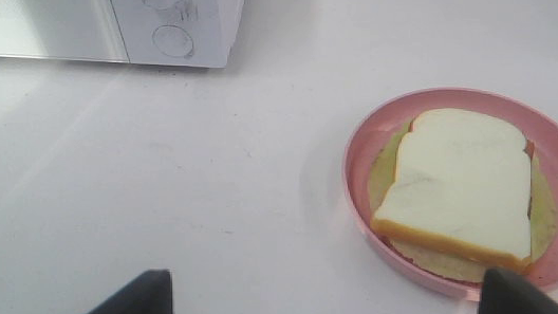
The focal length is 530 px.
If the camera had to dodge the sandwich at (465,185), which way should it dodge, right or left?
=> left
Turning the photo upside down by spinning it 180 degrees, on which side would the sandwich at (465,185) appear, left or right?
=> left
